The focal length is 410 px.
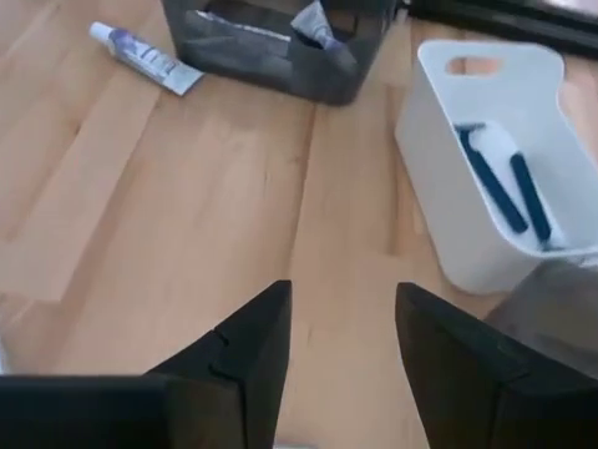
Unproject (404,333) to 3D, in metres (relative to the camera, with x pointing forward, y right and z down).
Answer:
(0.097, 0.026, 0.026)

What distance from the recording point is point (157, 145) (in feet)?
1.087

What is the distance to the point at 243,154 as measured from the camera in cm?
33.9

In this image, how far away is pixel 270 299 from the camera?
0.090 metres

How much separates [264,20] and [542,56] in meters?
0.274

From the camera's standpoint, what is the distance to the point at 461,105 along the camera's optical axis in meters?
0.375

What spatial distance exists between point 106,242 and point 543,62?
1.252ft

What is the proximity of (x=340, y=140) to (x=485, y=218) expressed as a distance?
0.528 ft

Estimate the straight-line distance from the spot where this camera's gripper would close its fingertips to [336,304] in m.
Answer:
0.176

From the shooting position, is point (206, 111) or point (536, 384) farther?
point (206, 111)

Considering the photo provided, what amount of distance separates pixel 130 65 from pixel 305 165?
18.9cm

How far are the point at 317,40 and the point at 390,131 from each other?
0.385ft

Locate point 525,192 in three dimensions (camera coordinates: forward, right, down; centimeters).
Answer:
(34.1, 19.6, -2.8)

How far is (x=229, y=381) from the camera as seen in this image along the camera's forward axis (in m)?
0.058

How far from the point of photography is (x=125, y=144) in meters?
0.327

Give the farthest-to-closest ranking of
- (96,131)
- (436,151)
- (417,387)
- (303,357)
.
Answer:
(96,131)
(436,151)
(303,357)
(417,387)

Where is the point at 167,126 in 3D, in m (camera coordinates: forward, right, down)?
(0.343, -0.110, -0.082)

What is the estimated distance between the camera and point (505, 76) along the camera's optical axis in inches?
13.87

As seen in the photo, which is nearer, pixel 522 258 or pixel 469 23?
pixel 522 258

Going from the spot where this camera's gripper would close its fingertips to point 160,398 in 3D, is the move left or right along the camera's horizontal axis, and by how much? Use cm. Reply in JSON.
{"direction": "left", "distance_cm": 2.7}

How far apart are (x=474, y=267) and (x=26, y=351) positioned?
27.8cm

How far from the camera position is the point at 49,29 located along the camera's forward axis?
0.386 m

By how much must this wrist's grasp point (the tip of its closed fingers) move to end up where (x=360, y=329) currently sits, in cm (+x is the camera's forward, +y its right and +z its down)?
(16.4, 2.7, 5.3)

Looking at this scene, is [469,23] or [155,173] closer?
[155,173]

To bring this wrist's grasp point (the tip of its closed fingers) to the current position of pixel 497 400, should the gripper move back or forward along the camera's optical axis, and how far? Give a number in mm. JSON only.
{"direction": "back", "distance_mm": 51}

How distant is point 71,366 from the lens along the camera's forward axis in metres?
0.238

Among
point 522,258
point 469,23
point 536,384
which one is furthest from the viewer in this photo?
point 469,23
